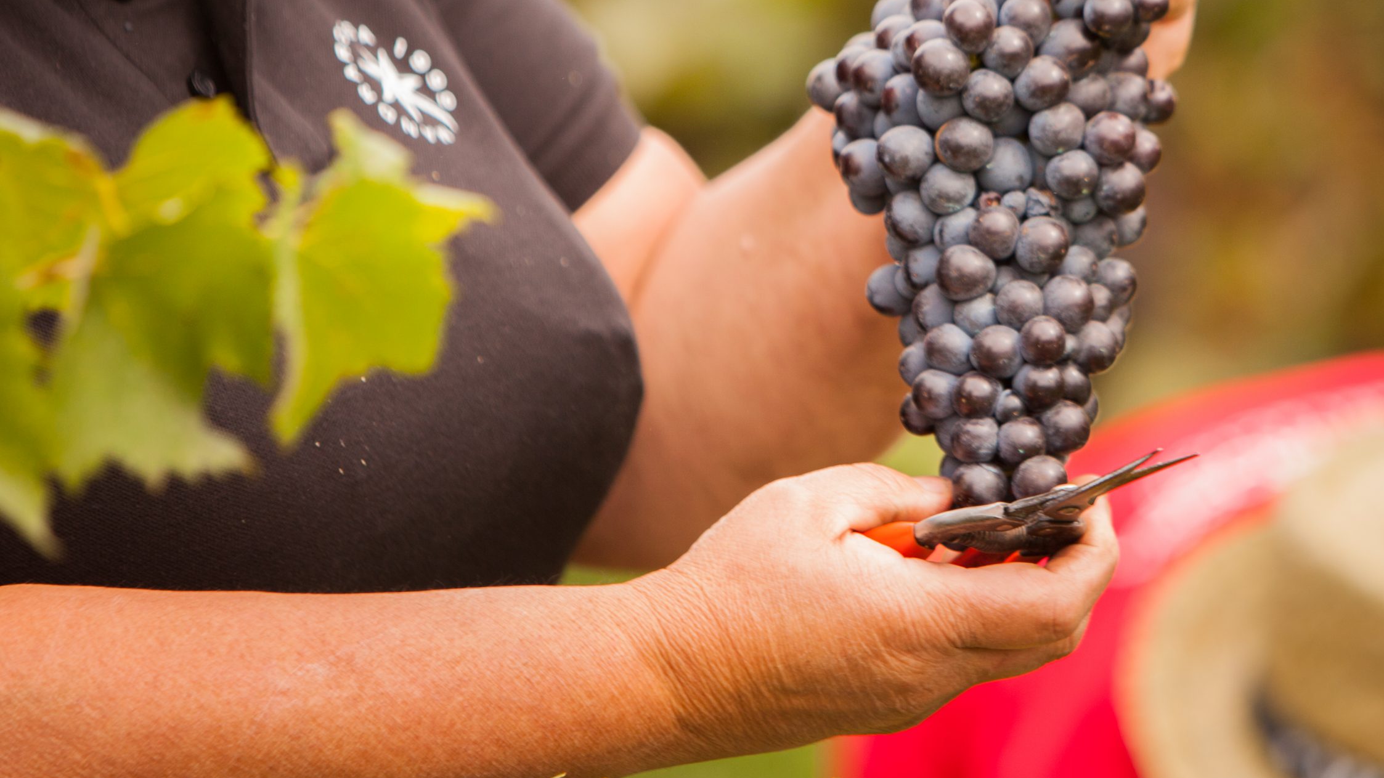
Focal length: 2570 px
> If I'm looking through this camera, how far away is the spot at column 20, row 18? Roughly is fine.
Roughly 0.85 m from the viewpoint.
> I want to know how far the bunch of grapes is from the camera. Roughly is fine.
About 0.82 m from the camera.
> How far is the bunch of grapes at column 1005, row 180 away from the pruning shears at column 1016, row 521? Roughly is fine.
Close to 0.11 m.
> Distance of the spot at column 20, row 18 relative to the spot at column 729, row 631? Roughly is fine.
Approximately 0.31 m.
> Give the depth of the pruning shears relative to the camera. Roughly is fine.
0.79 m from the camera.
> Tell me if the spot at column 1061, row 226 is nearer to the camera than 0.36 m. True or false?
false
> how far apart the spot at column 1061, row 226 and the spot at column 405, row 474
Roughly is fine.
0.25 m
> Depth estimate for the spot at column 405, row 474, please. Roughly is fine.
I'd say 0.89 m.
